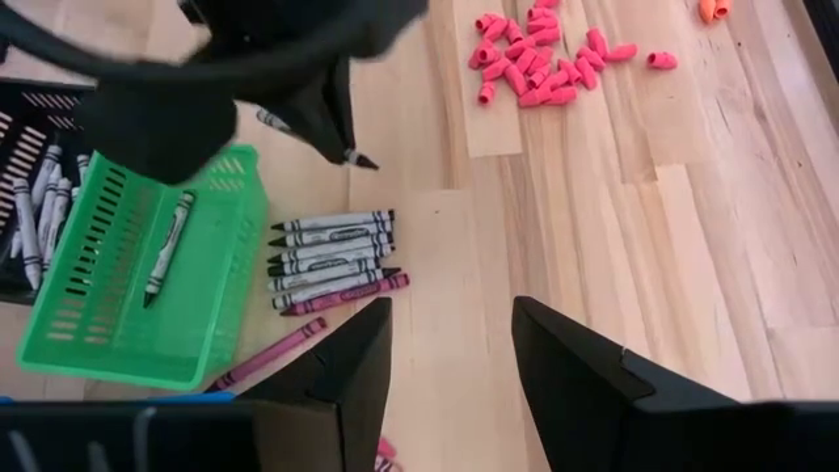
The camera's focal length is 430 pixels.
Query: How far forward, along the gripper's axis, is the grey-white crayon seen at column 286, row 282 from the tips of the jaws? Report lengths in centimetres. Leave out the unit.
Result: 17.3
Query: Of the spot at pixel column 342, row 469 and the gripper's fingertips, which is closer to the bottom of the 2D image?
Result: The spot at pixel column 342, row 469.
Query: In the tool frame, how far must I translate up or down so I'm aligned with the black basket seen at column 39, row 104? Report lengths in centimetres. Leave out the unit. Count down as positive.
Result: -3.9
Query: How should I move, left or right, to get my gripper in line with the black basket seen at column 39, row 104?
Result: left
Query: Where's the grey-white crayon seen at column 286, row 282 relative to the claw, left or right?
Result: left
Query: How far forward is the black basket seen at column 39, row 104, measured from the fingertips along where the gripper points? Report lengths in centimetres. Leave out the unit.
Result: 23.9
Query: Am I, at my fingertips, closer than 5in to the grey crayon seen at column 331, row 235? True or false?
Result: False.
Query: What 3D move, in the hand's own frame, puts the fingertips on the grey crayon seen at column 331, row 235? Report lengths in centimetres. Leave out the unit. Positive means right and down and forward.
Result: -7.2, 5.0, 19.2
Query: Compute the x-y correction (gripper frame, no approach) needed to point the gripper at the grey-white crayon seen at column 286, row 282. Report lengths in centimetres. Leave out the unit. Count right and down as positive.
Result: -10.1, 7.8
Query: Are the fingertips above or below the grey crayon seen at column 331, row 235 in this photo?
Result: Below.
